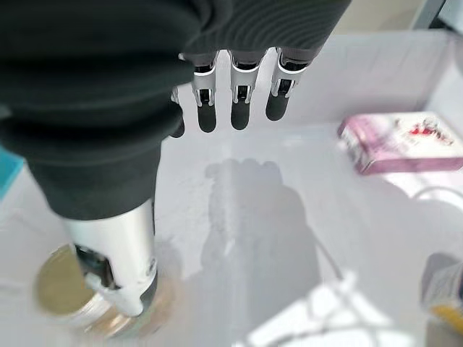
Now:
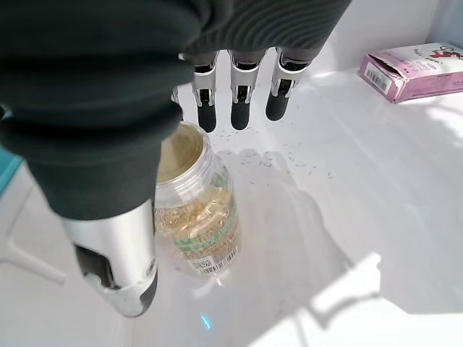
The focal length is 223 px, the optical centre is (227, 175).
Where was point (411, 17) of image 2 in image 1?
[398, 86]
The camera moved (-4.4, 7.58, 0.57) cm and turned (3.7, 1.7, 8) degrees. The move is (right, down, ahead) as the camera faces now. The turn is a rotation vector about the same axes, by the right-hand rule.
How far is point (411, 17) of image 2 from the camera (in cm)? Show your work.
In image 1: (398, 86)
Lens distortion: small
Without the rotation = (398, 86) rotated by (-3.7, -1.7, -8) degrees = (371, 83)
Shift in y = 83 − 17 = 66 px
Pixels from centre = 83 − 175 = -92 px
Depth = (focal length × move down − pixels from centre × move ahead) ÷ shift = (223 × 7.58 − (-92) × 0.57) ÷ 66 = (1690.34 − (-52.44)) ÷ 66 = 1742.78 ÷ 66 = 26.4 cm
